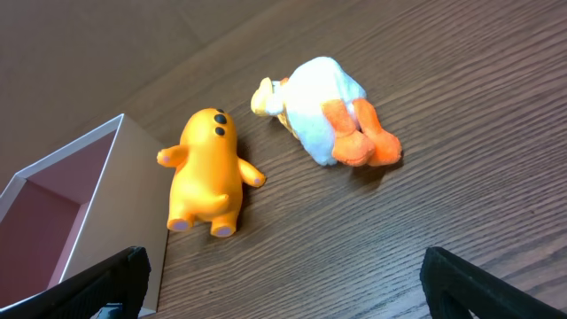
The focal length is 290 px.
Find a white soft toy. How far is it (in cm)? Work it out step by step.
Position in the image: (320, 105)
Endpoints: (306, 150), (358, 84)
Span in pixels = √((358 - 306)² + (150 - 84)²) = 84 px
Physical span ≈ 7.1 cm
Distance = focal length × physical span / span in pixels = 290 × 7.1 / 84 = 24.5 cm
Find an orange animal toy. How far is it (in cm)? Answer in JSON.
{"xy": [211, 169], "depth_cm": 25.7}
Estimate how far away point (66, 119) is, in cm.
63.7
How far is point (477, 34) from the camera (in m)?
0.28
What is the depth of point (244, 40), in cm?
51.4
